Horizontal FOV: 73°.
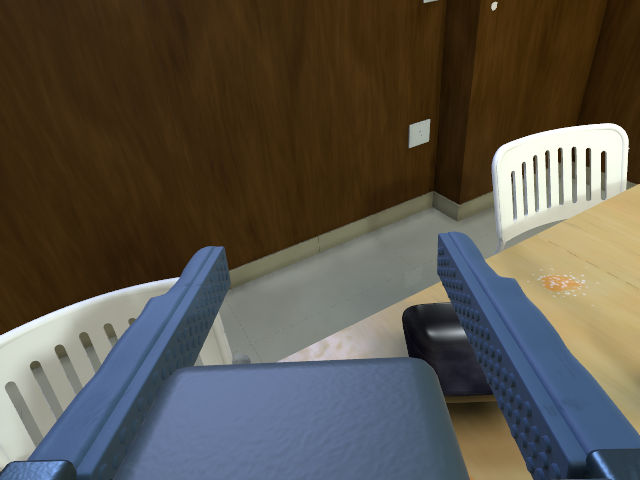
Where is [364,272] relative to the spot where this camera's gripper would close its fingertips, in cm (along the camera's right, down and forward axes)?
(19.8, 14.0, 180.4)

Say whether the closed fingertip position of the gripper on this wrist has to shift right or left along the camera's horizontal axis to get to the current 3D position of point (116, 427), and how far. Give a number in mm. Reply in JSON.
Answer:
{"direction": "left", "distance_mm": 45}

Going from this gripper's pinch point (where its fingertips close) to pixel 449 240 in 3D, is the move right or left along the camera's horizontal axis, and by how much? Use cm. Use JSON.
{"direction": "right", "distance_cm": 4.2}

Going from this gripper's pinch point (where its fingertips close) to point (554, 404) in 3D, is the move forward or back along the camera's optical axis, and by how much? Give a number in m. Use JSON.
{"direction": "back", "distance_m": 0.086}

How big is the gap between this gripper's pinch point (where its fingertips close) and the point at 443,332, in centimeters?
51.0

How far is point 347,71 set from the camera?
1751 millimetres

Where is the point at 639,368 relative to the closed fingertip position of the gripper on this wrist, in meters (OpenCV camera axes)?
(0.423, 0.164, 0.411)

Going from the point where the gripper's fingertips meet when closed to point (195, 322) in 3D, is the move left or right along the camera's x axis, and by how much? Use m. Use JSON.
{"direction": "left", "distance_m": 0.042}

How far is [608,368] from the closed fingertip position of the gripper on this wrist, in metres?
0.589

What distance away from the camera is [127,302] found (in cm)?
72.2

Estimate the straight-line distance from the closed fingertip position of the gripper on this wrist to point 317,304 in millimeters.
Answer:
1679

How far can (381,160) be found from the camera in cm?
205.9

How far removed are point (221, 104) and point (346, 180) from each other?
689 mm

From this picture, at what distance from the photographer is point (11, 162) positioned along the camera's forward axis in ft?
4.360

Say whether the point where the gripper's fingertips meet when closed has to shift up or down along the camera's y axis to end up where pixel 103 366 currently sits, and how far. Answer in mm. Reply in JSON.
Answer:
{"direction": "down", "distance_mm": 23}

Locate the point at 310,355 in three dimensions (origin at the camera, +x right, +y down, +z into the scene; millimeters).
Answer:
(-14, 172, 647)

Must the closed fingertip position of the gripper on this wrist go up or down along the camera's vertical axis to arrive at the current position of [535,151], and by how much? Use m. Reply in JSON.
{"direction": "up", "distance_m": 0.231}

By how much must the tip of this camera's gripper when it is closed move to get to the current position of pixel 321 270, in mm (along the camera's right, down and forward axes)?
(3, 134, 1843)

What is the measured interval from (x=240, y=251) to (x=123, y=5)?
99.6cm

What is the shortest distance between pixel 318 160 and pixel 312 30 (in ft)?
1.683
